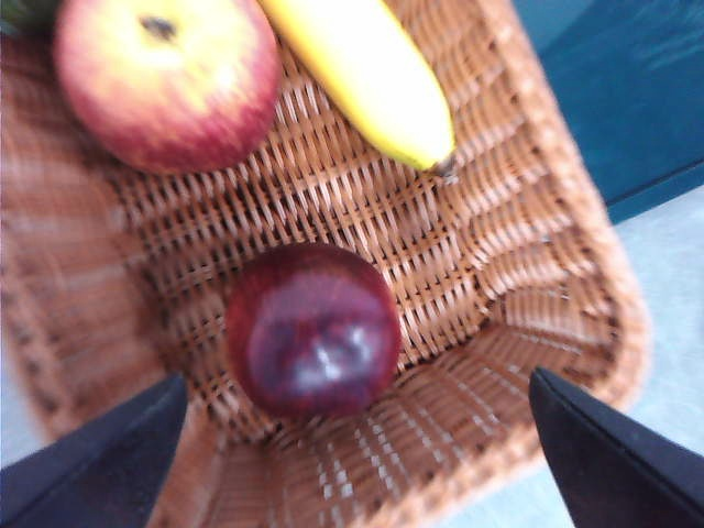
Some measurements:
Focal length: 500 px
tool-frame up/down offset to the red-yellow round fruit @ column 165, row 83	Up: 69 millimeters.
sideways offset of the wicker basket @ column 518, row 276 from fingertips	Right: 65 millimeters.
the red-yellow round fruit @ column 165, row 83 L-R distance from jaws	Left: 58 millimeters.
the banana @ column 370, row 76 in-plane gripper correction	Right: 3 millimeters, up: 71 millimeters.
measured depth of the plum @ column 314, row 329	153 millimeters.
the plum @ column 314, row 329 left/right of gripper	Left.
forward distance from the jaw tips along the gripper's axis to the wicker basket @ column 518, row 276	88 millimeters.
